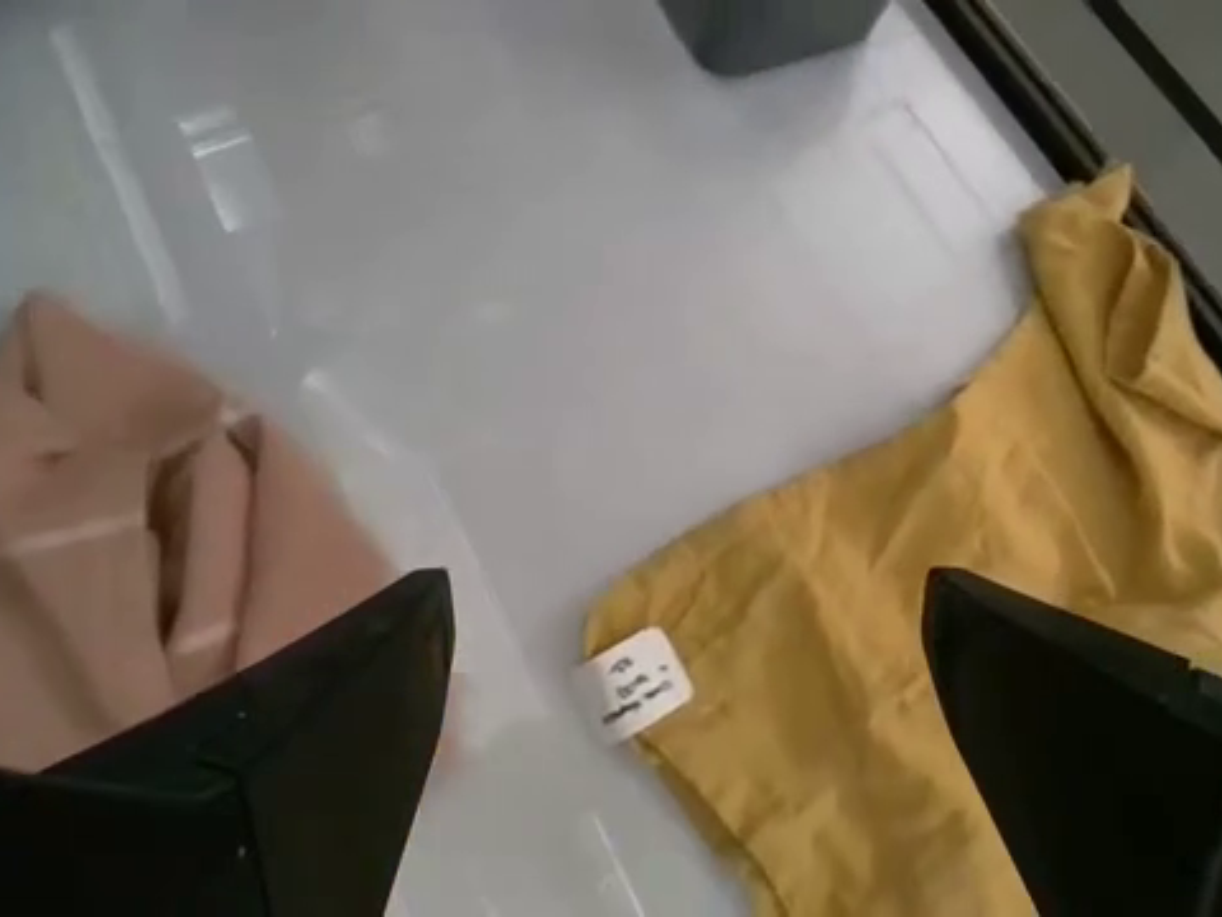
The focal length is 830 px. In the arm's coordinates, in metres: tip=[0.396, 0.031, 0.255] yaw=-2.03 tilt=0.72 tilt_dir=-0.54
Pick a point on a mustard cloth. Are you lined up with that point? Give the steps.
Mustard cloth: at (846, 625)
Where the gripper would land if lowered vertically: (601, 717)
Error right in the picture ~ 0.106 m
Error up in the picture ~ 0.039 m
Picture right, in the arm's axes = (cos(yaw), sin(yaw)) = (cos(-2.03), sin(-2.03)) = (-0.443, -0.896)
Picture up, in the arm's axes = (-sin(yaw), cos(yaw)) = (0.896, -0.443)
Move = error right * picture right + error up * picture up = 0.106 * (-0.443, -0.896) + 0.039 * (0.896, -0.443) = (-0.012, -0.112) m
Goal = tip + move = (0.396, 0.031) + (-0.012, -0.112) = (0.384, -0.081) m
Distance to move = sqrt((-0.012)**2 + (-0.112)**2) = 0.113 m
Lined up (within 0.02 m)? 0.113 >= 0.02, so no
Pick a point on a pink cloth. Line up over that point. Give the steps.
Pink cloth: at (31, 548)
Where the gripper would land if lowered vertically: (601, 717)
Error right in the picture ~ -0.219 m
Error up in the picture ~ 0.056 m
Picture right, in the arm's axes = (cos(yaw), sin(yaw)) = (cos(-2.03), sin(-2.03)) = (-0.443, -0.896)
Picture up, in the arm's axes = (-sin(yaw), cos(yaw)) = (0.896, -0.443)
Move = error right * picture right + error up * picture up = -0.219 * (-0.443, -0.896) + 0.056 * (0.896, -0.443) = (0.147, 0.171) m
Goal = tip + move = (0.396, 0.031) + (0.147, 0.171) = (0.543, 0.202) m
Distance to move = sqrt(0.147**2 + 0.171**2) = 0.225 m
Lined up to begin with (within 0.02 m)? 0.225 >= 0.02, so no
